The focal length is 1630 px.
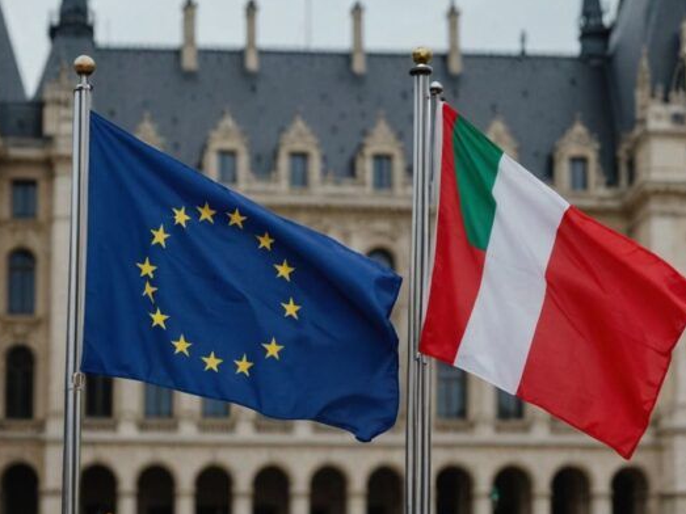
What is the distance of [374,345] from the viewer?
43.9 feet

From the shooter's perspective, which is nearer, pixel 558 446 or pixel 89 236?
pixel 89 236

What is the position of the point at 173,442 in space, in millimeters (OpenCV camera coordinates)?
(-8040, 8819, 77603)

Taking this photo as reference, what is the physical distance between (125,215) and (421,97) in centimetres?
262

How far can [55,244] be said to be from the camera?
3076 inches

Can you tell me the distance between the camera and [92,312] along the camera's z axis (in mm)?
13473

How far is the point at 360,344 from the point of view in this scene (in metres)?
13.4

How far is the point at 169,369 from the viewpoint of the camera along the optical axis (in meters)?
13.4

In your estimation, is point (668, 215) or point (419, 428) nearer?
point (419, 428)

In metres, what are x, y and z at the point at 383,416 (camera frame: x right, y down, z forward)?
(0.33, 1.30, 13.34)

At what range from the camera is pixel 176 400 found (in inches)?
3090

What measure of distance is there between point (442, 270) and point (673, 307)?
1.91m

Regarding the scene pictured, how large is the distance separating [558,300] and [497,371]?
2.56ft

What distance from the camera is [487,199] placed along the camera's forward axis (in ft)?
44.7

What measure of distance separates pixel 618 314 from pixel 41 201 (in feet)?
225

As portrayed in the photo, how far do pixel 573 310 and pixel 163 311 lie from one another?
134 inches

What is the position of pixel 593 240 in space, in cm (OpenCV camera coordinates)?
(207, -14, 1351)

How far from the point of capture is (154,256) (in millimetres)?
13470

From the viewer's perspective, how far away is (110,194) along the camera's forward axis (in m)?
13.5

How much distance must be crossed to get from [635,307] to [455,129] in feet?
6.91
